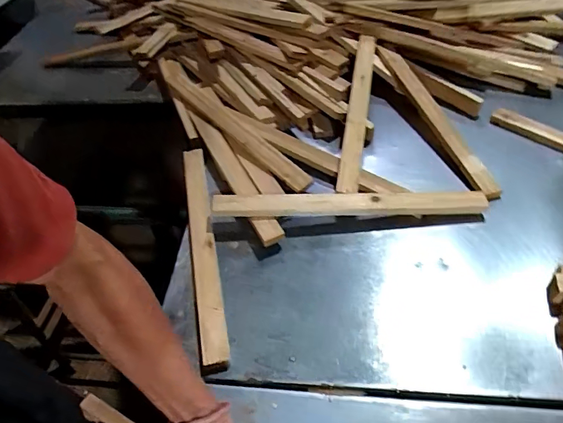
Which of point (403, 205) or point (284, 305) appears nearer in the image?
point (284, 305)

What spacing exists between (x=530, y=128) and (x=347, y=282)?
570mm

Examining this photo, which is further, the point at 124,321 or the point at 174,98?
the point at 174,98

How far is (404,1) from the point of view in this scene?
113.5 centimetres

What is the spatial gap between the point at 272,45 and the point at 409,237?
1.986ft

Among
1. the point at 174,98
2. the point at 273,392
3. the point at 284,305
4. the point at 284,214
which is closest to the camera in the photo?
the point at 273,392

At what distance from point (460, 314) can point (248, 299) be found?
332 millimetres

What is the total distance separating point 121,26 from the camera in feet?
4.662

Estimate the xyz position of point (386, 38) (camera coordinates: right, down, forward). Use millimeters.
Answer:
(262, -432, 1085)

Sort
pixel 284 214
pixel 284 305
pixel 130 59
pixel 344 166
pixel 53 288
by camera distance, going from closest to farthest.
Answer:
pixel 53 288
pixel 284 305
pixel 284 214
pixel 344 166
pixel 130 59

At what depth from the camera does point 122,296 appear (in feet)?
1.416

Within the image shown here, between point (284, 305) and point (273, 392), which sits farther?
point (284, 305)

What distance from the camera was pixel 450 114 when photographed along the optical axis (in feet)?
3.289

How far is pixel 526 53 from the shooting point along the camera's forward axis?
118.2 cm

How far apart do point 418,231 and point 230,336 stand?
1.236 feet

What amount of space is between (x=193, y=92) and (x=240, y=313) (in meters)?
0.584

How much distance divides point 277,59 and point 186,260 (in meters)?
0.553

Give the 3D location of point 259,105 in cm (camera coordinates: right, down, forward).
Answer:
(-5.1, -24.5, 100.6)

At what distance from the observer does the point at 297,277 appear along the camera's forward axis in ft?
2.395

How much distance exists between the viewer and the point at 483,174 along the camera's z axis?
2.717 ft

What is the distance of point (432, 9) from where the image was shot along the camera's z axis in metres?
1.131

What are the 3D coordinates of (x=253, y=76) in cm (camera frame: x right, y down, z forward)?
(-6.6, -32.2, 104.0)

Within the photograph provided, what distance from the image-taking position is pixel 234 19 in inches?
45.72
